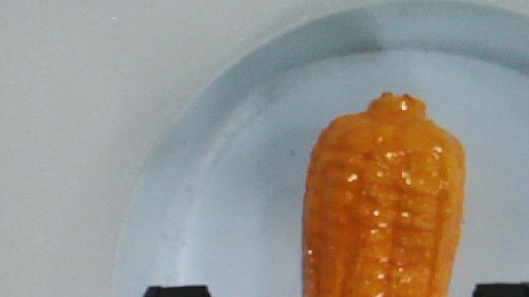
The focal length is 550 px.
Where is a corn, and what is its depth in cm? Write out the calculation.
Position in the image: (383, 294)
Edge pixels: (303, 273), (450, 281)
Size in the image = sqrt((450 - 303)^2 + (281 - 273)^2) = 147 px
Actual size: about 3.6 cm
Depth = focal length * actual size / size in the image = 550 * 3.6 / 147 = 13.5 cm
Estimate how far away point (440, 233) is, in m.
0.128
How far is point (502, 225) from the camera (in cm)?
16.8
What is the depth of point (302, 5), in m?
0.173
